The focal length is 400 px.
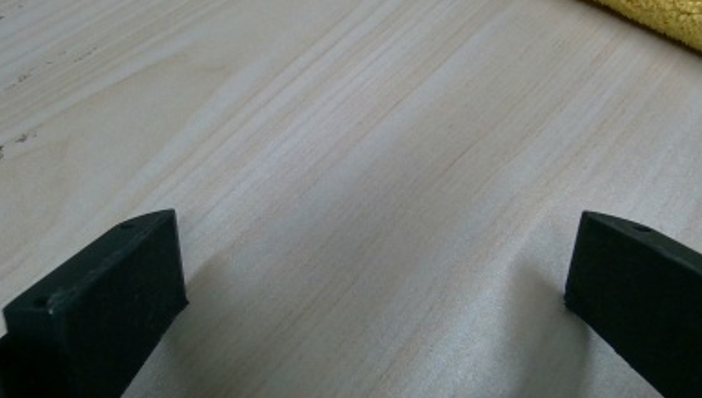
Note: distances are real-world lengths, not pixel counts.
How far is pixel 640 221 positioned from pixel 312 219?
0.089 meters

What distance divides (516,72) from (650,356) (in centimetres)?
9.4

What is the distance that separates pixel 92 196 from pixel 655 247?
131mm

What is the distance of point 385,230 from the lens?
10.6cm

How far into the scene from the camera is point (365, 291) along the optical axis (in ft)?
0.325

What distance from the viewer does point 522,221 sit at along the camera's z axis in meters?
0.109

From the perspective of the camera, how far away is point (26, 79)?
0.416 ft

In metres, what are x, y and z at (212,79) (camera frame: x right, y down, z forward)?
(-0.046, -0.039, 0.128)

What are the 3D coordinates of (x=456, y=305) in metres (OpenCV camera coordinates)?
(0.026, 0.026, 0.098)

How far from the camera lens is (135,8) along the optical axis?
143 millimetres

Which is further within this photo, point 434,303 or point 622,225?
point 434,303

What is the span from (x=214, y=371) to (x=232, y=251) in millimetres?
29

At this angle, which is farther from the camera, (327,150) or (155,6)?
(155,6)

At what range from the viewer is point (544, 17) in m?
0.145

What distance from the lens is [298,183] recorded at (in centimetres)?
11.2

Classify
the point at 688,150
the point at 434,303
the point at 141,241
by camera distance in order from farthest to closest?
1. the point at 688,150
2. the point at 434,303
3. the point at 141,241

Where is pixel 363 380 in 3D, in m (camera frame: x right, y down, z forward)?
(0.003, 0.041, 0.090)

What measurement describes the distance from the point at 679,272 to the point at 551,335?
0.039 metres

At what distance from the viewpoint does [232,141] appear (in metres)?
0.118

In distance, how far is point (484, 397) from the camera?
89mm

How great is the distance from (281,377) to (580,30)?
150mm

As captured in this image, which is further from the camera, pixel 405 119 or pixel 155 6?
pixel 155 6

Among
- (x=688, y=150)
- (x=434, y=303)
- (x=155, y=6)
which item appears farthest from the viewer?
(x=155, y=6)
